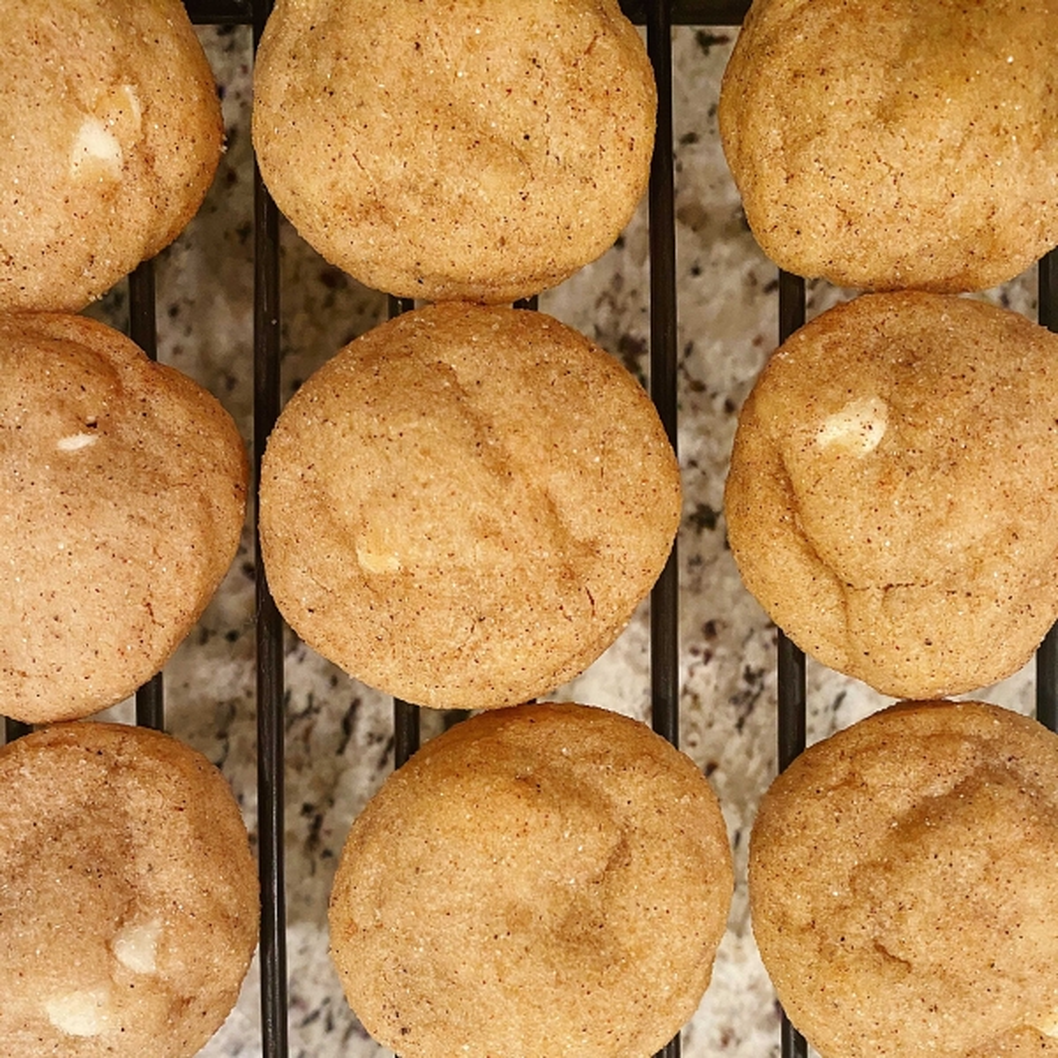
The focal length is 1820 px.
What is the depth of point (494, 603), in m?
0.27
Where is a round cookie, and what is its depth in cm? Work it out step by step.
Location: (466, 505)
Endpoints: (268, 579), (663, 434)
Apparent size = √((663 - 268)² + (579 - 434)²) = 421 px
True size ≈ 6.4 cm
Depth = focal length × true size / apparent size = 1820 × 6.4 / 421 = 27.7 cm
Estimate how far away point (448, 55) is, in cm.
27.0
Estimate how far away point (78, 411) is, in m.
0.28
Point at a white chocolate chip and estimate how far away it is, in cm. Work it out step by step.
Location: (856, 425)
Endpoints: (817, 443), (887, 411)
Apparent size = √((887 - 817)² + (443 - 411)²) = 77 px
True size ≈ 1.2 cm
Depth = focal length × true size / apparent size = 1820 × 1.2 / 77 = 28.4 cm
